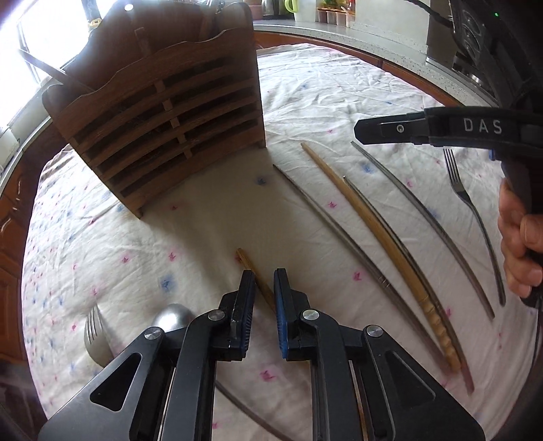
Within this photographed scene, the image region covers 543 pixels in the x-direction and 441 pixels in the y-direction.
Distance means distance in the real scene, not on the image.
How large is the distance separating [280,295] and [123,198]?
14.1 cm

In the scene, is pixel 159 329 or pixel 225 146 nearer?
pixel 159 329

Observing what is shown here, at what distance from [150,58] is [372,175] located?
19.0 cm

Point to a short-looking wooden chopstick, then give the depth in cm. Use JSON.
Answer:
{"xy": [253, 268], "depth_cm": 13.0}

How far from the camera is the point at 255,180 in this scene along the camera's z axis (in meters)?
0.169

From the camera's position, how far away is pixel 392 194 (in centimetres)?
15.0

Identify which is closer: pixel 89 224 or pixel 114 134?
pixel 114 134

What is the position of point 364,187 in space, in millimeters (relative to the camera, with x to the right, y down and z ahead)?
(85, -29, 156)

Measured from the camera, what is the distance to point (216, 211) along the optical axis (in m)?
0.157

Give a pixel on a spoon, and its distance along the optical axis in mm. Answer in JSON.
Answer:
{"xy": [170, 317], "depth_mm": 115}

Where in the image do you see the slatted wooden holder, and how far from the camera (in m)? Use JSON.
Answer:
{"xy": [163, 129], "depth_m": 0.126}

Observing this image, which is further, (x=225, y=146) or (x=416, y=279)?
(x=225, y=146)

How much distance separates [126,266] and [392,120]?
0.216 m

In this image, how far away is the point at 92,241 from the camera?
0.154 m

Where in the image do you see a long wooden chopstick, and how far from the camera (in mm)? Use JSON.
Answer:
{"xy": [387, 240], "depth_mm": 128}

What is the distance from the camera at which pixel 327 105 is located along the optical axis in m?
0.228

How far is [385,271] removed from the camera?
11.9 cm

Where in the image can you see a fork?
(475, 217)

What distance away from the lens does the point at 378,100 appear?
23.4 cm

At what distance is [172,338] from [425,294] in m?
0.150

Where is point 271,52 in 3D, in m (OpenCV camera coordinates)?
(0.026, -0.416, 0.388)

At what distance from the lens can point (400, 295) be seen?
10.9cm
